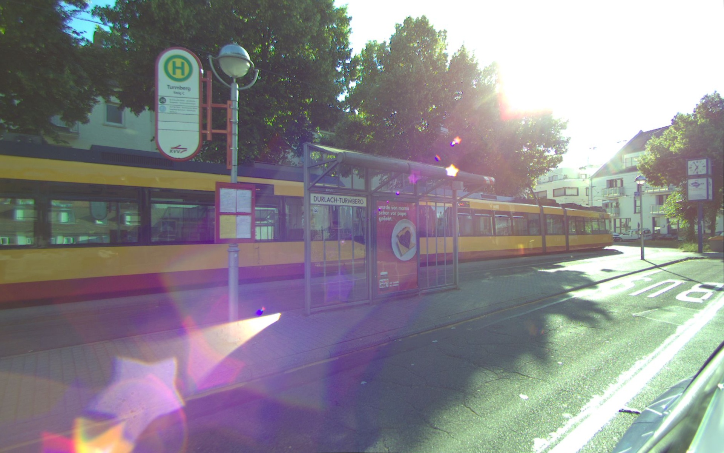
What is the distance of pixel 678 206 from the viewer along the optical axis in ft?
108

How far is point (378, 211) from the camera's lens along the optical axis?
6969 millimetres

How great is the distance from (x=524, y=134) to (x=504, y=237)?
10.4 m

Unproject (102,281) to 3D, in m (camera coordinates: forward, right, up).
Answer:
(8.07, -5.49, -1.22)

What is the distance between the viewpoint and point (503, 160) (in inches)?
1087

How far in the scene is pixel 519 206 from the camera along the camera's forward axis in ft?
66.0

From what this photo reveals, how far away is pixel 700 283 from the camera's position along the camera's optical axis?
950 centimetres

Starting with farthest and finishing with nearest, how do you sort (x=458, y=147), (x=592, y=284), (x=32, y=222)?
(x=458, y=147) > (x=592, y=284) > (x=32, y=222)

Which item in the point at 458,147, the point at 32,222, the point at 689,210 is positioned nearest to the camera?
the point at 32,222

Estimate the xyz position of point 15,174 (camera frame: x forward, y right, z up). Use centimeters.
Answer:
(726, -663, 88)

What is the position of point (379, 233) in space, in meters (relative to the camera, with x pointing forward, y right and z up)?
(7.09, 0.41, -0.20)

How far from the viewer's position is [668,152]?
3045cm

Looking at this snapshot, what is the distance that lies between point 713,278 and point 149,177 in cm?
1524

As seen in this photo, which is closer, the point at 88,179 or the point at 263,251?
the point at 88,179

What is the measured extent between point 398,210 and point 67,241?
268 inches

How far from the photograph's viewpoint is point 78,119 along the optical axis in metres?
13.3

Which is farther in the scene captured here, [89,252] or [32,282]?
[89,252]

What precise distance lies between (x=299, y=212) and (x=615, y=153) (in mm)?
68330

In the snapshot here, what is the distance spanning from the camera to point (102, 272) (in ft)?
26.5

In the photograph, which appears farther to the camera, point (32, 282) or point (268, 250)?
point (268, 250)

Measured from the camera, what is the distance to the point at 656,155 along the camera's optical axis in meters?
31.6

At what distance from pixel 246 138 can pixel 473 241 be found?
1075cm

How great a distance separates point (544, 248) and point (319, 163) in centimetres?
1962
